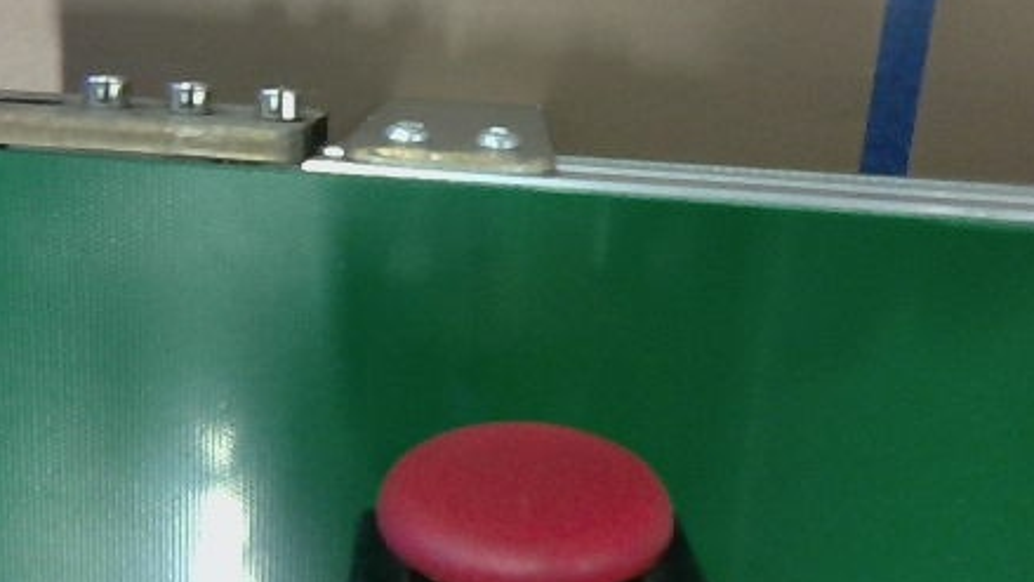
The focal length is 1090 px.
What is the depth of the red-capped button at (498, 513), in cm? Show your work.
True span: about 3.8 cm
Edge pixels: (378, 513), (672, 513)
Span in pixels = 672 - 378 = 294 px
Distance from the camera = focal length * true span / span in pixels = 1090 * 3.8 / 294 = 14.1 cm
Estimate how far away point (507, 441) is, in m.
0.158
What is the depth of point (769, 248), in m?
0.171
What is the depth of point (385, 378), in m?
0.179
